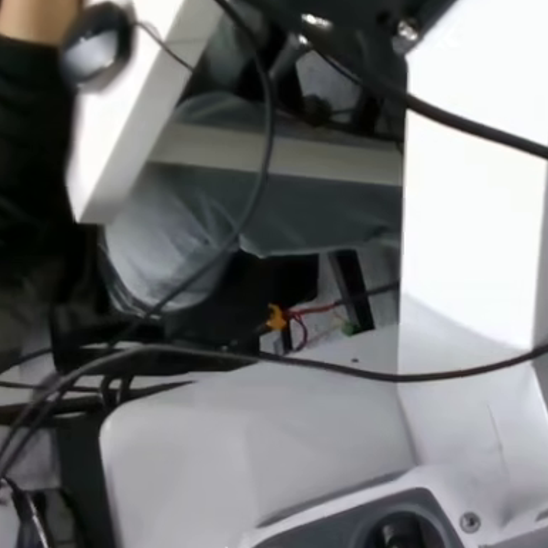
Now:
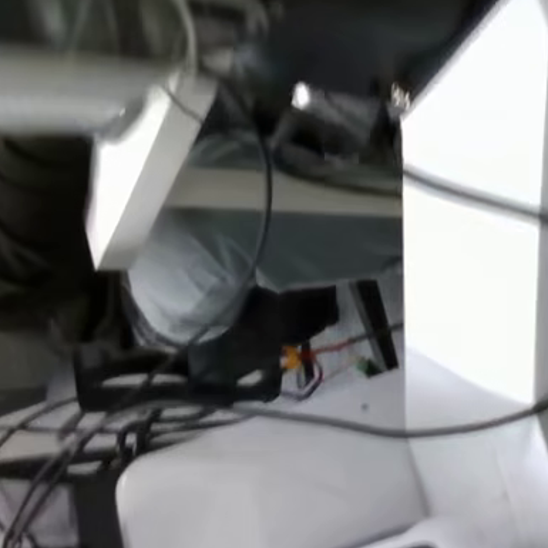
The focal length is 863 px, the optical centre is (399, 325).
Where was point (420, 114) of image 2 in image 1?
[428, 52]
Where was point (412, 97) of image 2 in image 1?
[420, 34]
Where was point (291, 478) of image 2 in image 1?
[280, 427]
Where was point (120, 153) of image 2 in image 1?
[104, 104]
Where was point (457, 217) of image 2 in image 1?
[461, 158]
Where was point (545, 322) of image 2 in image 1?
[547, 267]
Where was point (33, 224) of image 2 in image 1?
[12, 174]
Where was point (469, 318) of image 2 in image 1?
[468, 263]
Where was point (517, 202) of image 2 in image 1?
[526, 140]
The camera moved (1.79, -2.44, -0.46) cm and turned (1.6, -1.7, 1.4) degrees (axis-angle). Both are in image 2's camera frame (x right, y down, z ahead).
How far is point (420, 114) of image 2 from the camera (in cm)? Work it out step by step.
Match in image 1: (428, 52)
Lens distortion: small
Corrected for the turn = (428, 52) rotated by (-1.6, 1.7, -1.4) degrees = (447, 77)
Parallax in y = 77 − 114 = -37 px
Pixels from centre = 77 − 325 = -248 px
Depth = (focal length × move down − pixels from centre × move ahead) / parallax = (863 × (-2.44) − (-248) × (-0.46)) / (-37) = (-2105.72 − 114.08) / (-37) = -2219.8 / (-37) = 60.0 cm
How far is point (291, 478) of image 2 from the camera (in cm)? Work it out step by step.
Match in image 1: (280, 427)
Lens distortion: small
Corrected for the turn = (280, 427) rotated by (-1.6, 1.7, -1.4) degrees = (308, 454)
Parallax in y = 454 − 478 = -24 px
Pixels from centre = 454 − 325 = 129 px
Depth = (focal length × move down − pixels from centre × move ahead) / parallax = (863 × (-2.44) − 129 × (-0.46)) / (-24) = (-2105.72 − (-59.34)) / (-24) = -2046.38 / (-24) = 85.3 cm
